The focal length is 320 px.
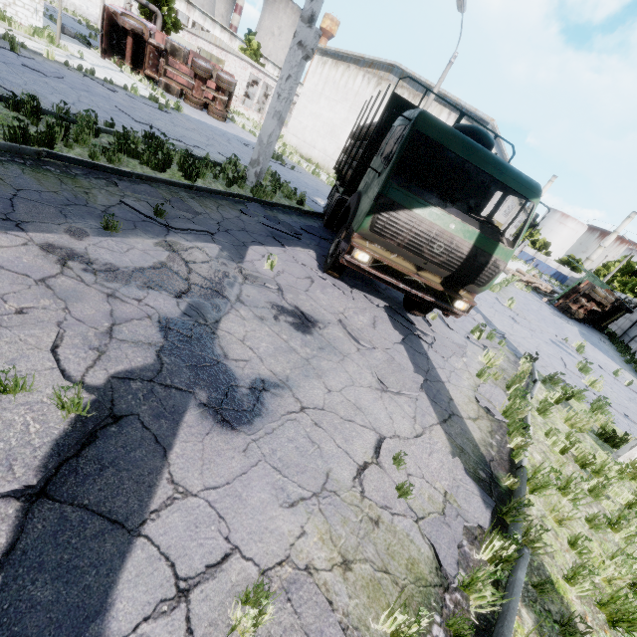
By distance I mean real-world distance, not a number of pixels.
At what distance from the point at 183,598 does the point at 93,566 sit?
569mm

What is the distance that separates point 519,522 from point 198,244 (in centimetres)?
625

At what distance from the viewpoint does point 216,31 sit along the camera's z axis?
5875cm

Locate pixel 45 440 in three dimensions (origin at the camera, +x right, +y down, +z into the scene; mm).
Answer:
(-1895, 846, 2209)

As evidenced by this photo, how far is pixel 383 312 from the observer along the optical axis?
737 cm

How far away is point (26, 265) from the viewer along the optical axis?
3549 mm

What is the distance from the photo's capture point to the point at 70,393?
255 centimetres

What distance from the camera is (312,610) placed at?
2.15 metres

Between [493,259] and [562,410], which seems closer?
[493,259]

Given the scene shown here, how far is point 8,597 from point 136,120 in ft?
45.0

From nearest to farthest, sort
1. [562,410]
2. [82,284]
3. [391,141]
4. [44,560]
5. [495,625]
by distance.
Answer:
1. [44,560]
2. [495,625]
3. [82,284]
4. [391,141]
5. [562,410]

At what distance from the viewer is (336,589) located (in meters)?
2.39

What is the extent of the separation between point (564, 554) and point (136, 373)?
207 inches

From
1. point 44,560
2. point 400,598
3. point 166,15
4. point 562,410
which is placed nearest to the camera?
point 44,560

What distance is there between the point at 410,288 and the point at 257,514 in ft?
15.6

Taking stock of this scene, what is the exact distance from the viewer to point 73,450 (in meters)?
2.33

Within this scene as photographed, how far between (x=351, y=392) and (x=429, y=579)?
2123 mm

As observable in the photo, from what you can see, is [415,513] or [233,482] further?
[415,513]

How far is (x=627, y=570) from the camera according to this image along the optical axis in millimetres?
3783

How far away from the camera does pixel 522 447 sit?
5.10m

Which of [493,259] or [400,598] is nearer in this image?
[400,598]

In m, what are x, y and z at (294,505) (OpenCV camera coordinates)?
(-0.21, 1.62, 2.76)

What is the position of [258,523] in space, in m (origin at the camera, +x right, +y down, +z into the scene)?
(-0.47, 1.61, 2.51)
